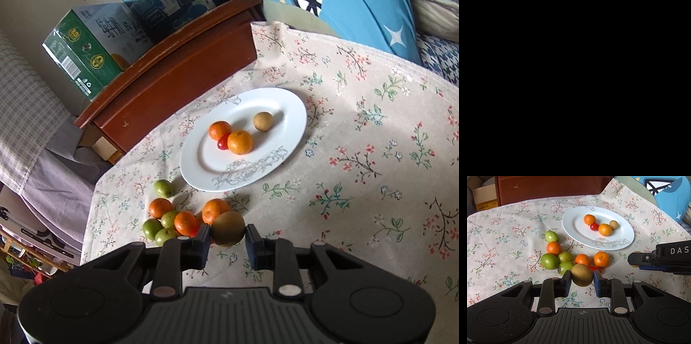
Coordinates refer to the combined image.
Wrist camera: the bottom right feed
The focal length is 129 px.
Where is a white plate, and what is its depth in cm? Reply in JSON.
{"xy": [624, 242], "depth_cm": 31.3}
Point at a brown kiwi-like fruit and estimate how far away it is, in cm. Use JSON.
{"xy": [582, 274], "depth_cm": 13.9}
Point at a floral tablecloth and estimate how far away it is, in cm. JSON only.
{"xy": [502, 243], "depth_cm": 25.9}
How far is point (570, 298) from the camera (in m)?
0.195
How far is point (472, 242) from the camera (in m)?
0.238
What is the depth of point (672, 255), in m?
0.103
